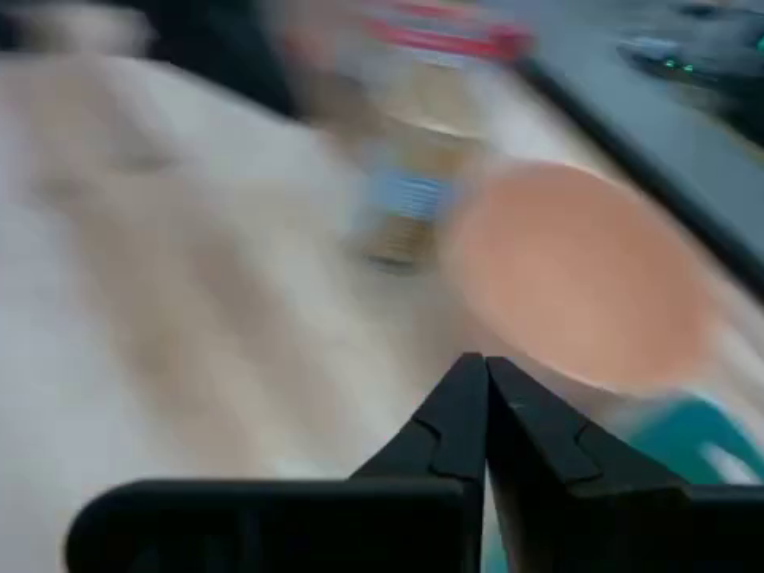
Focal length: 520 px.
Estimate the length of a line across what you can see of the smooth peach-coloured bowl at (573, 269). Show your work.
True size: about 14.6 cm
Opposite edges: (452, 211), (708, 356)
Size in pixels = sqrt((708 - 452)^2 + (356 - 211)^2) = 294 px
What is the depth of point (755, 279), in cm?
40.9
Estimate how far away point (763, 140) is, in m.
2.479
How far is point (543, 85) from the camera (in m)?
0.483
